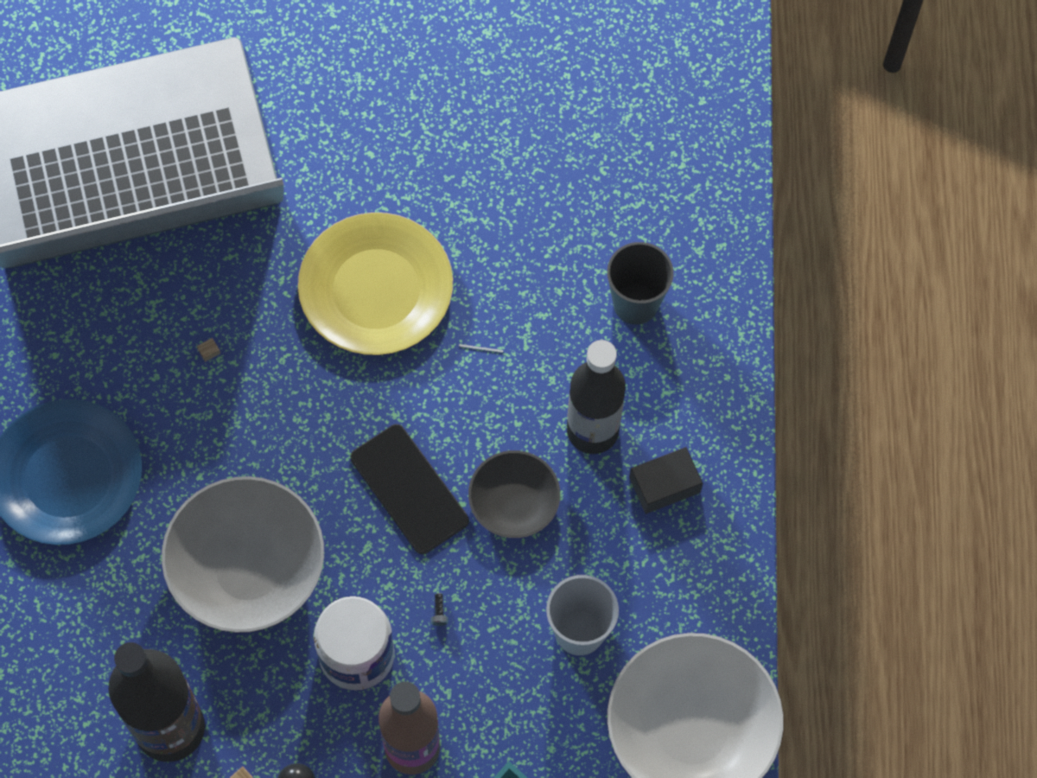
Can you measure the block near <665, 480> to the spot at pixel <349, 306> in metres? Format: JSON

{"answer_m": 0.42}

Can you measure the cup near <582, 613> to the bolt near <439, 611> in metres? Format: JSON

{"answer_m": 0.16}

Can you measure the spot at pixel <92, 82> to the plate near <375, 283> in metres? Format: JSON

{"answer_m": 0.43}

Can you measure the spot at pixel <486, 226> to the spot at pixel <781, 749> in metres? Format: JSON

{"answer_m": 0.88}

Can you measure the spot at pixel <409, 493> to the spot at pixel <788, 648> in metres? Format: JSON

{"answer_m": 0.79}

